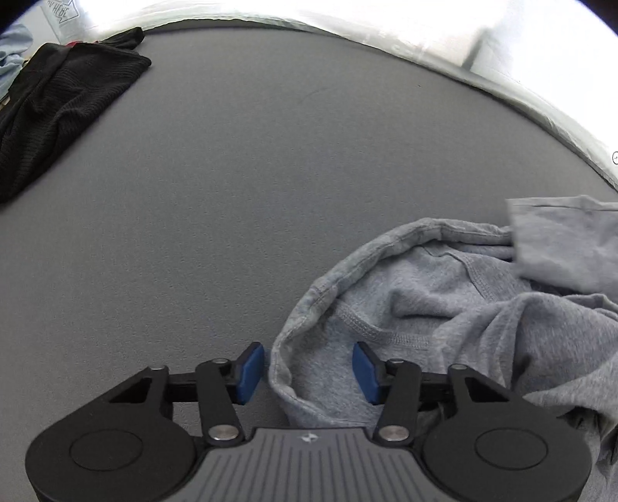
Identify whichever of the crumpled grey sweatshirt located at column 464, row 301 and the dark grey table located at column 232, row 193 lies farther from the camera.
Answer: the dark grey table
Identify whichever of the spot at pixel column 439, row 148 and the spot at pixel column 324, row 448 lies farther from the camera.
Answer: the spot at pixel column 439, row 148
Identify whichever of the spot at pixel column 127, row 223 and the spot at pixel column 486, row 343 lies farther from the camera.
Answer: the spot at pixel column 127, row 223
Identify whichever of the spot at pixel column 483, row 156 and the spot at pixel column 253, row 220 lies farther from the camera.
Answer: the spot at pixel column 483, row 156
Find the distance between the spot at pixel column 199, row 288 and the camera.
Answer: 0.169 meters
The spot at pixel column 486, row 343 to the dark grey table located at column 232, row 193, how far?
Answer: 0.189 meters
